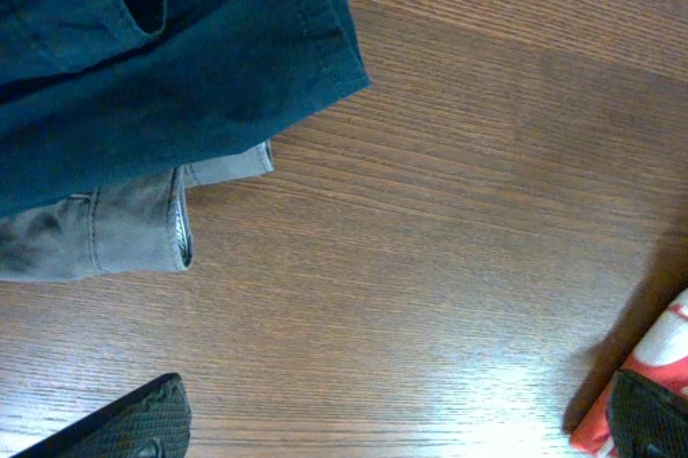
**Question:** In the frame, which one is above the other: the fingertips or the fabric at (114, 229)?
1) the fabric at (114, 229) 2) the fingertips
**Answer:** 1

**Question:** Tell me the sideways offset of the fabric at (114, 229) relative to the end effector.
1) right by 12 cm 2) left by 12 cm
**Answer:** 2

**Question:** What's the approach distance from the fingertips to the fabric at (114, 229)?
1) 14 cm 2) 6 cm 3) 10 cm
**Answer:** 3

